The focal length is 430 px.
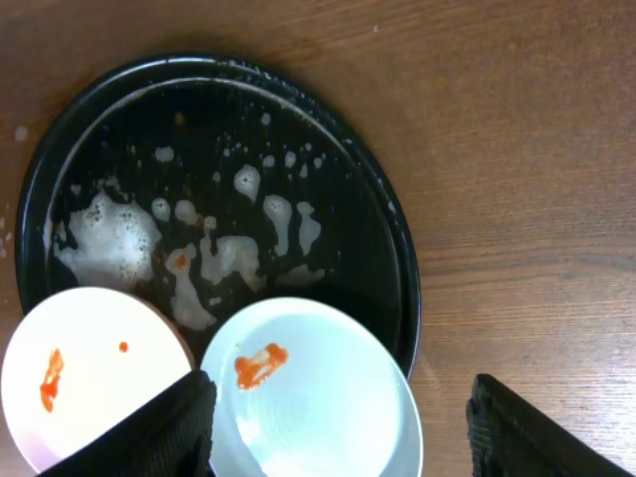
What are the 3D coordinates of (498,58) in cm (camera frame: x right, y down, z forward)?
(11.6, -11.5, 26.9)

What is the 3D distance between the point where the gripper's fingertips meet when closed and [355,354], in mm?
227

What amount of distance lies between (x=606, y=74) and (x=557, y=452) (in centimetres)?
27.1

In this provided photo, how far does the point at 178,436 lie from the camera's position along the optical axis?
0.255 ft

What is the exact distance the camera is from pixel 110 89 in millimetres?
349

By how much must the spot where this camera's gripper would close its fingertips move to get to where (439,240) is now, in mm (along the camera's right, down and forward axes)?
(81, -33, 203)

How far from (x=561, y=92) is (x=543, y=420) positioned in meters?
0.254

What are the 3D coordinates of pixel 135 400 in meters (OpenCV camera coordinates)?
(-0.164, 0.147, 0.395)

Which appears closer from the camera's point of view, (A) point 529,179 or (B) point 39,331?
(A) point 529,179

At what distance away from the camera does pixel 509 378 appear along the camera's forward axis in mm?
295

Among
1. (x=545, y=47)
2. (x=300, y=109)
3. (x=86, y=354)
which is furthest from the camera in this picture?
(x=86, y=354)

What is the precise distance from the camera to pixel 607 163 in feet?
0.844

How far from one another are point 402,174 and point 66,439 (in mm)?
401

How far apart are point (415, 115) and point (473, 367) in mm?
182

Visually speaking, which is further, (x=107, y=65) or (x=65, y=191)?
(x=65, y=191)

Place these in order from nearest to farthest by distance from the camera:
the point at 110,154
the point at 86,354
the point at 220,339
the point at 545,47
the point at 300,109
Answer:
1. the point at 545,47
2. the point at 300,109
3. the point at 220,339
4. the point at 110,154
5. the point at 86,354

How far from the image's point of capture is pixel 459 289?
0.298 m

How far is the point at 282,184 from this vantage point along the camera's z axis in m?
0.325

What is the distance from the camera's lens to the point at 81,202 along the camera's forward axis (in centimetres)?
38.9

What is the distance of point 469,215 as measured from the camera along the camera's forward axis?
28.9 centimetres

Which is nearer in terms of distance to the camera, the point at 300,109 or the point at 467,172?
the point at 467,172

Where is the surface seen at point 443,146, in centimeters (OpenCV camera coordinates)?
(8.5, -6.3, 28.8)

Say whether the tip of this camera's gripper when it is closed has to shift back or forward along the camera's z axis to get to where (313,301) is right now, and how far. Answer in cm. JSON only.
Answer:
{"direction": "forward", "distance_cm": 21.9}

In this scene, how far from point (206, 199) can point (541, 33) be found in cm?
26.3

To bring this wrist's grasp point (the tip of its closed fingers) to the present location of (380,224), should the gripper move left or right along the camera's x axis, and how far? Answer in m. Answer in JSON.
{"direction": "right", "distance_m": 0.041}

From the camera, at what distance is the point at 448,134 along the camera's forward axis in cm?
28.6

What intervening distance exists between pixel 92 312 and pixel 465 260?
317mm
